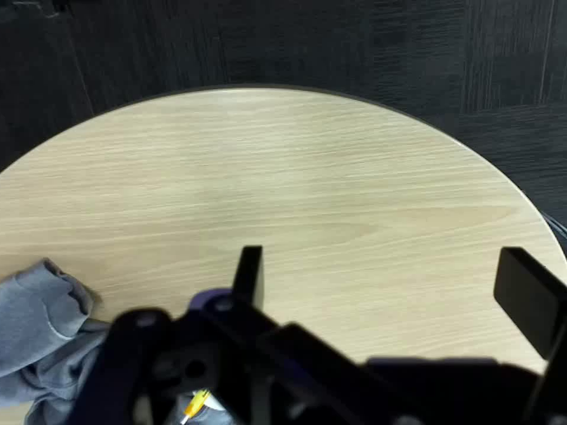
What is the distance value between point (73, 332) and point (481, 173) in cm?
49.9

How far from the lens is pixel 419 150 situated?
1.541 feet

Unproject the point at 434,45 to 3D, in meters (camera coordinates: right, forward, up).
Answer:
(0.439, 1.249, 0.486)

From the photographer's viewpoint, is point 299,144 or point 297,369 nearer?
point 297,369

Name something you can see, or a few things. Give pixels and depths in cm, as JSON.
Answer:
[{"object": "pen", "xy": [195, 404], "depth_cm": 46.7}]

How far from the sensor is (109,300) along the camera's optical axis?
1.779ft

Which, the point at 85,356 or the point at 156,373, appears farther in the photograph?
the point at 85,356

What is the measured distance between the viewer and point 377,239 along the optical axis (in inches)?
20.22

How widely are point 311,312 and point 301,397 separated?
0.485m

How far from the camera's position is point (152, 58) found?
124.3cm

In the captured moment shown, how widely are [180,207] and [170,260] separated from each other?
71 millimetres

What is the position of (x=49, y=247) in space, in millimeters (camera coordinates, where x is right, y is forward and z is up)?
(-270, 509, -40)

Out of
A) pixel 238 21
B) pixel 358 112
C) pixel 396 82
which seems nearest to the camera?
pixel 358 112

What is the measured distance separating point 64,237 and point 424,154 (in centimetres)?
41.7

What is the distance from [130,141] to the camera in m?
0.459

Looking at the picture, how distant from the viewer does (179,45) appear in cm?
123.0

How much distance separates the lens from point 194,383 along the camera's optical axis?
0.117 m

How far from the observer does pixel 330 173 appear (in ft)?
1.569
